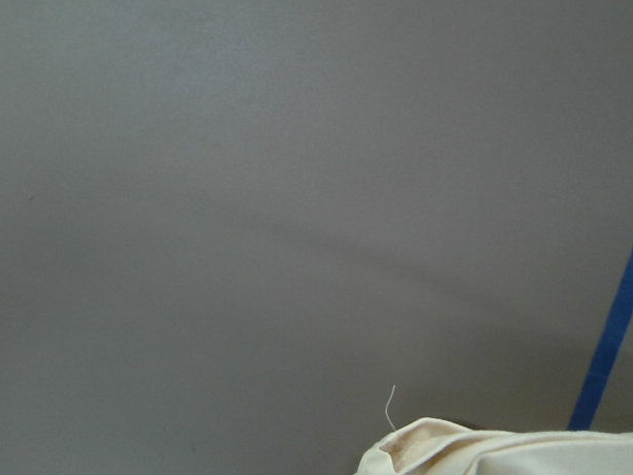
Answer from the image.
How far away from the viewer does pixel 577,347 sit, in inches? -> That's 9.1in.
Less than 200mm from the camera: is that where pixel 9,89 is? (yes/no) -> no
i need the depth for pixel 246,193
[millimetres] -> That's 259mm.
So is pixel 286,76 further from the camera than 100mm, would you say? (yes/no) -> yes
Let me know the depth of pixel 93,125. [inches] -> It's roughly 10.8in from the lens.
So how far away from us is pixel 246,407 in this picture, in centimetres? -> The camera is 26.9cm from pixel 246,407.
